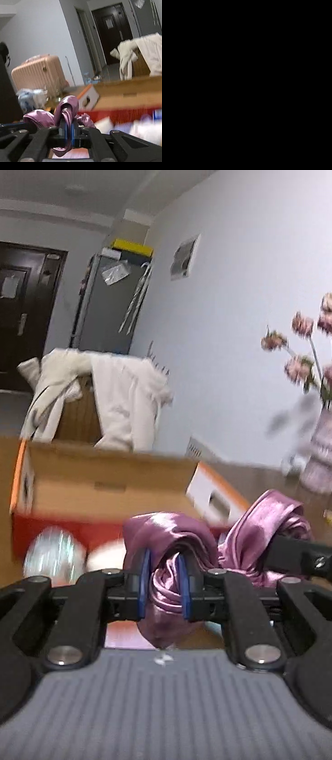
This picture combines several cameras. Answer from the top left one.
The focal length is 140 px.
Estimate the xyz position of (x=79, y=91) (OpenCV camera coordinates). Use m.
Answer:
(-0.011, 0.061, 0.792)

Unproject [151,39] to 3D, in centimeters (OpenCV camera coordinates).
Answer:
(63.9, -38.0, 108.6)

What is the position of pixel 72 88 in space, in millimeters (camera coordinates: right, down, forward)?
(-58, 51, 876)

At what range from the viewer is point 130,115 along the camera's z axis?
332 mm

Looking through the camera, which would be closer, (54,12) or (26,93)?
(26,93)

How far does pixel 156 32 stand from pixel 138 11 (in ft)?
1.91

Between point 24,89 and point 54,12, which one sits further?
point 54,12

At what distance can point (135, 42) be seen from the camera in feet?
3.82

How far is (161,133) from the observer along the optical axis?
0.655ft

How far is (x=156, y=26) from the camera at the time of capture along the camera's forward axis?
8.365ft

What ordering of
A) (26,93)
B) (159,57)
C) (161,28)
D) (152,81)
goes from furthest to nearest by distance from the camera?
(161,28), (159,57), (26,93), (152,81)

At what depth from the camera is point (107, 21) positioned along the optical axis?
4510 mm

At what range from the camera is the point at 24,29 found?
126.50 inches

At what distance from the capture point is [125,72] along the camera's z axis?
48.28 inches

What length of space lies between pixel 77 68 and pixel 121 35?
2450mm

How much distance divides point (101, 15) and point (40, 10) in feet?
7.96

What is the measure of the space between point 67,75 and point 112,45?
7.831ft

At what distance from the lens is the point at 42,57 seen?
0.79m

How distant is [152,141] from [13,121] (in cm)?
53.4

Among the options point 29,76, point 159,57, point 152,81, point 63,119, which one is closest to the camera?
point 63,119

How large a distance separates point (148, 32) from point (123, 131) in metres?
3.01

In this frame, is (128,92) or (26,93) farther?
(26,93)

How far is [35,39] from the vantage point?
3201mm
